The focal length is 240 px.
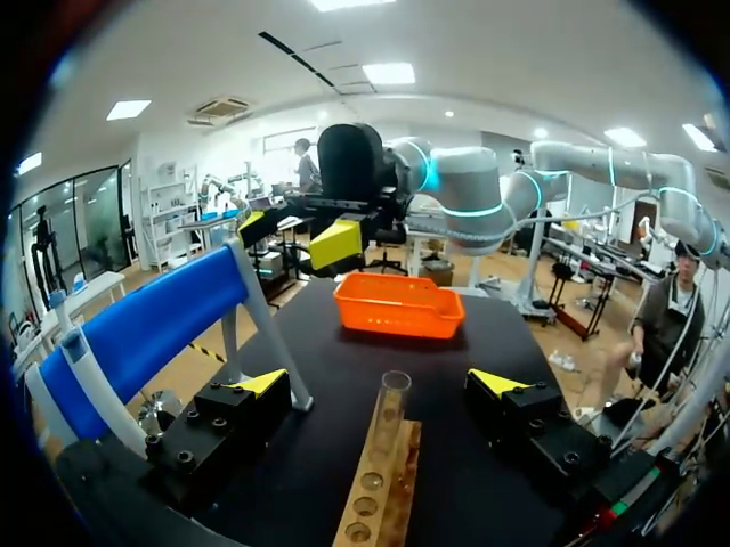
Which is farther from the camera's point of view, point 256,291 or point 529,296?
point 529,296

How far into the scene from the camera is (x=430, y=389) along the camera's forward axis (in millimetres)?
401

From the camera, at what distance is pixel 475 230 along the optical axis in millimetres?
335

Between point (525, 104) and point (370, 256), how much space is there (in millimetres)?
3417

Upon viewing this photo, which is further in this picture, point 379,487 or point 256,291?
point 256,291

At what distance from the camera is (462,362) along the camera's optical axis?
0.465 m

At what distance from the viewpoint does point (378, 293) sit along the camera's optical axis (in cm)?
66.1

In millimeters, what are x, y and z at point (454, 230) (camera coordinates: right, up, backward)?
(120, 84, -353)

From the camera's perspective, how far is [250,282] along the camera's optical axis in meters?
0.264

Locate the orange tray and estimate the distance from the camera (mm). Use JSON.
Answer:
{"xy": [399, 305], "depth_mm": 505}

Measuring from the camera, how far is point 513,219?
34.7cm

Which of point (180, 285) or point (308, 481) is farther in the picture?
point (308, 481)

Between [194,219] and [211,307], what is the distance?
16.086 feet

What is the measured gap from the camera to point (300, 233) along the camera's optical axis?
4572mm

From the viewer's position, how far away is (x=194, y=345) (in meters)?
1.459

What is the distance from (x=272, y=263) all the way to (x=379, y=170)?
98.25 inches

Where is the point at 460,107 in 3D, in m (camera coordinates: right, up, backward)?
(1.368, 2.912, -3.001)

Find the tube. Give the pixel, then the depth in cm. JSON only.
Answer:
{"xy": [394, 421], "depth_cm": 17.5}

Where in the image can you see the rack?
(376,501)

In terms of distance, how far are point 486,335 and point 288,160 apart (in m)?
6.027
